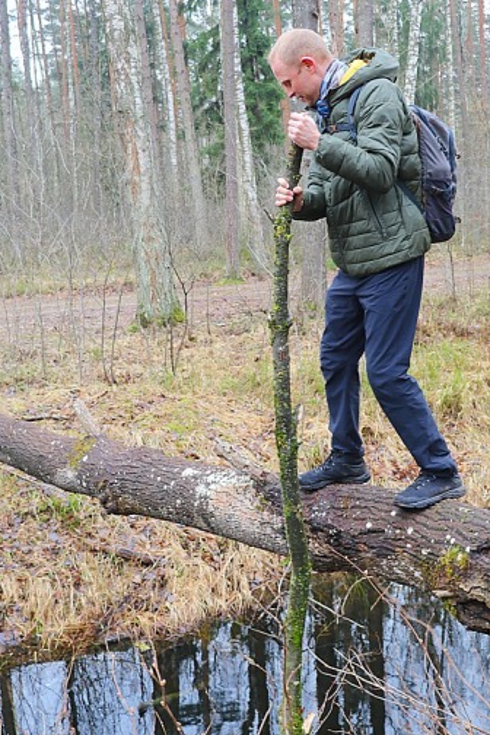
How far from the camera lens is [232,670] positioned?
5.13m

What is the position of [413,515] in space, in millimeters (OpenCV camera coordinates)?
(663, 584, 3093)

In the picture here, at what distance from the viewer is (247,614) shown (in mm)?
5777

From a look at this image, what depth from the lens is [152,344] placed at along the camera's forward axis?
9.40 metres

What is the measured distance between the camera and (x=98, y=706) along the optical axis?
189 inches

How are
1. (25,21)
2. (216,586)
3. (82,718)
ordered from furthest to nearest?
(25,21), (216,586), (82,718)

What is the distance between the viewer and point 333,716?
4537mm

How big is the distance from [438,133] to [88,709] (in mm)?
3826

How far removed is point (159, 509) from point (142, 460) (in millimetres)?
317

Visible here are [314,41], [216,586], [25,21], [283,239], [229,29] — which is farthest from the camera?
[25,21]

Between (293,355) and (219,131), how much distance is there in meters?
12.2

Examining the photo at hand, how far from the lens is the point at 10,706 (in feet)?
15.7

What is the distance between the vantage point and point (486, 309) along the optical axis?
10550mm

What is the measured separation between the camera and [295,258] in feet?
41.3

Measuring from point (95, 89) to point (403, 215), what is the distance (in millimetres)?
18669

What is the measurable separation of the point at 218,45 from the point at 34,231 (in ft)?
40.1

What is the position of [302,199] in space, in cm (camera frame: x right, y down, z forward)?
(21, -63, 297)

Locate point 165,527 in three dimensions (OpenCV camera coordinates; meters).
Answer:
(-0.64, 1.29, 6.34)

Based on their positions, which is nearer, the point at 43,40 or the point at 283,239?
the point at 283,239

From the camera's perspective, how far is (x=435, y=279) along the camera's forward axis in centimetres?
1362

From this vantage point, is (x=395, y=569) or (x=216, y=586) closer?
(x=395, y=569)

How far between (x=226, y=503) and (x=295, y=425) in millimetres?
1066

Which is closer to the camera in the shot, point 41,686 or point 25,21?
point 41,686
